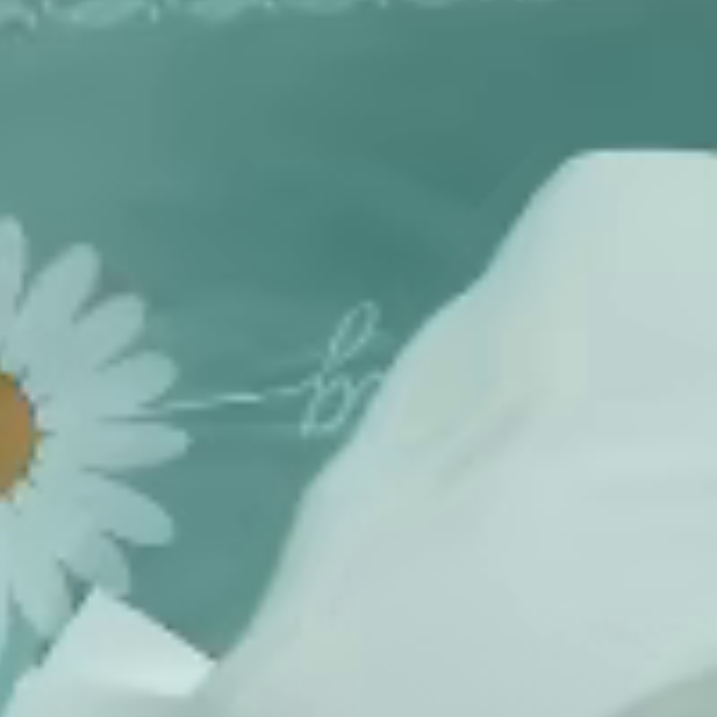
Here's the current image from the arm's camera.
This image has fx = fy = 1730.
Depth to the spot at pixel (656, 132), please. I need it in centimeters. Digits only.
55.4

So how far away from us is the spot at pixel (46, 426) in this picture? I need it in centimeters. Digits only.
47.0

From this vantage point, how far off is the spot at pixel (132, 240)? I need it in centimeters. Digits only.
48.7

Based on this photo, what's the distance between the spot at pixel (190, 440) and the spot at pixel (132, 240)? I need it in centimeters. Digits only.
5.8

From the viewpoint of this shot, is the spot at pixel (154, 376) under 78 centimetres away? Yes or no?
yes

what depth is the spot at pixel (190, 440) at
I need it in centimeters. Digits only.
48.4

